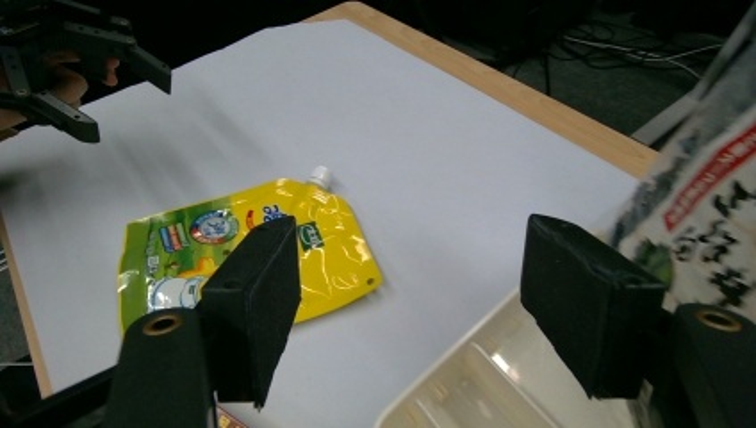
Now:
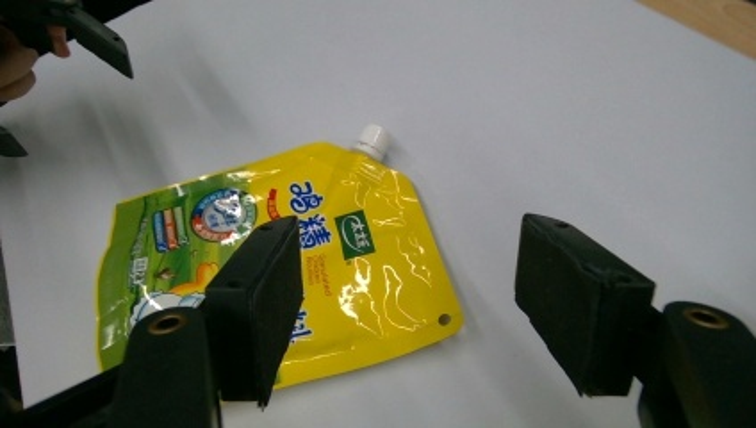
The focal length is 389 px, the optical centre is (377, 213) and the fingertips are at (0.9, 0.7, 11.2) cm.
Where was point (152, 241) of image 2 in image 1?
[161, 246]
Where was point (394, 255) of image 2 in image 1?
[336, 248]
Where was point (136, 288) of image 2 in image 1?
[151, 275]
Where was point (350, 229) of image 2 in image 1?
[306, 233]
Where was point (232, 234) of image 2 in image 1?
[222, 239]
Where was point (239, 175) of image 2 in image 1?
[225, 202]
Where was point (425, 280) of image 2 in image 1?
[356, 261]
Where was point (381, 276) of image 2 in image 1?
[326, 260]
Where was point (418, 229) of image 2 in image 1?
[352, 232]
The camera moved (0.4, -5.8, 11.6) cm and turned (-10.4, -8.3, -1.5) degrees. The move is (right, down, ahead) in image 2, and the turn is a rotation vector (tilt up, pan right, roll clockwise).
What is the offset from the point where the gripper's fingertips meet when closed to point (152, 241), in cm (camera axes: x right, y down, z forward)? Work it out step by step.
Match in image 1: (161, 246)
Lens distortion: small
Without the rotation = (161, 246) rotated by (10.4, 8.3, 1.5) degrees = (230, 171)
Shift in x = 230 - 152 = 78 px
Pixels from centre = 230 - 377 = -147 px
Depth = (focal length * move right - pixels from centre * move ahead) / shift = (389 * 0.4 - (-147) * 11.6) / 78 = (155.6 - (-1705.2)) / 78 = 1860.8 / 78 = 23.9 cm
Right of the camera = (x - centre x) * depth / focal length = (152 - 377) * 23.9 / 389 = -13.8 cm
Down from the camera = (y - centre y) * depth / focal length = (241 - 213) * 23.9 / 389 = 1.7 cm
From the fingertips = (right, down, depth) - fingertips = (-13.8, 1.7, 23.9) - (0.9, 0.7, 11.2) = (-14.7, 1.0, 12.7) cm
Between the fingers? no
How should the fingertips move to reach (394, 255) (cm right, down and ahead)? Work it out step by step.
Match in image 1: (336, 248)
Lens distortion: small
Without the rotation = (336, 248) rotated by (10.4, 8.3, 1.5) degrees = (393, 177)
Shift in y = 177 - 255 = -78 px
Pixels from centre = 177 - 213 = -36 px
Depth = (focal length * move down - pixels from centre * move ahead) / shift = (389 * (-5.8) - (-36) * 11.6) / (-78) = (-2256.2 - (-417.6)) / (-78) = -1838.6 / (-78) = 23.6 cm
Right of the camera = (x - centre x) * depth / focal length = (394 - 377) * 23.6 / 389 = 1.0 cm
Down from the camera = (y - centre y) * depth / focal length = (255 - 213) * 23.6 / 389 = 2.5 cm
From the fingertips = (right, down, depth) - fingertips = (1.0, 2.5, 23.6) - (0.9, 0.7, 11.2) = (0.1, 1.8, 12.4) cm
Between the fingers? no
